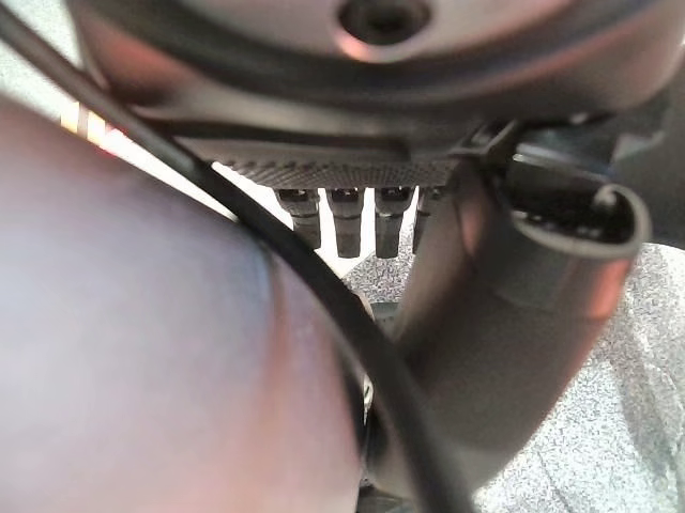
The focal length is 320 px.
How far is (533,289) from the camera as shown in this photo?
0.060 metres

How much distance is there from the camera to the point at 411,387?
0.228 feet

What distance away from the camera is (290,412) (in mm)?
72

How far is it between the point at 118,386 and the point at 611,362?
0.625m

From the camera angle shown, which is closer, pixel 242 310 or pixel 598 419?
pixel 242 310

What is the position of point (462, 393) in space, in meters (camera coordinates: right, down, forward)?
(0.024, 0.028, 0.075)

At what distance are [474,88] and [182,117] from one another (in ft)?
0.172

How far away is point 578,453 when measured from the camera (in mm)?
472

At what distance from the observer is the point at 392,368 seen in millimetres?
71

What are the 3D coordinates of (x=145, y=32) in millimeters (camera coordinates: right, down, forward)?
(-29, -33, 45)

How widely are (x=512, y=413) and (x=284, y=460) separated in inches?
2.07

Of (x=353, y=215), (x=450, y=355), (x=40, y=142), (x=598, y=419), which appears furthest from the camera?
(x=598, y=419)

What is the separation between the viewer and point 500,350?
69 mm

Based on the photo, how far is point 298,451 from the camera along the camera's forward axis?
7.2cm

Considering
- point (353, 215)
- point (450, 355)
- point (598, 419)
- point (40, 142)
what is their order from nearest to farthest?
1. point (40, 142)
2. point (450, 355)
3. point (353, 215)
4. point (598, 419)

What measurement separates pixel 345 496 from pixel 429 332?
56 millimetres

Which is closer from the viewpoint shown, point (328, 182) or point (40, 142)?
point (40, 142)

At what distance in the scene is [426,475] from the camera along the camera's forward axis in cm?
6.3

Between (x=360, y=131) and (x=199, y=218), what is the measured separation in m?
0.037

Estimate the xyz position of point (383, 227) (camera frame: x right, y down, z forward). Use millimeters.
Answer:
(11, -18, 138)

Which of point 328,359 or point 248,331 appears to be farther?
point 328,359

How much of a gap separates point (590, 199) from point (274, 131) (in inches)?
2.35

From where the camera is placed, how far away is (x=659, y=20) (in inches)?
1.77
